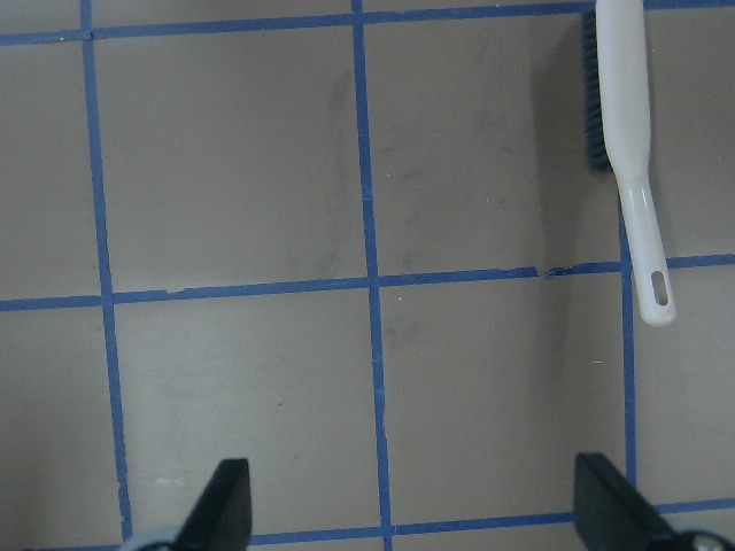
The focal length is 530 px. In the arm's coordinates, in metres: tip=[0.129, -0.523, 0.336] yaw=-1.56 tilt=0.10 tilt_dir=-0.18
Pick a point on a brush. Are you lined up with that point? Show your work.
Brush: pixel (618, 109)
Where the gripper would land: (377, 339)
Offset right in the picture ≈ 0.199 m
Offset up in the picture ≈ 0.194 m
Picture right, in the arm's axes = (cos(yaw), sin(yaw)) = (cos(-1.56), sin(-1.56)) = (0.011, -1.000)
Picture up, in the arm's axes = (-sin(yaw), cos(yaw)) = (1.000, 0.011)
Move = offset right * picture right + offset up * picture up = 0.199 * (0.011, -1.000) + 0.194 * (1.000, 0.011) = (0.196, -0.197) m
Target = tip + move = (0.129, -0.523) + (0.196, -0.197) = (0.325, -0.720) m
Distance to move = sqrt(0.196^2 + (-0.197)^2) = 0.278 m
Lined up (within 0.02 m)? 0.278 >= 0.02, so no
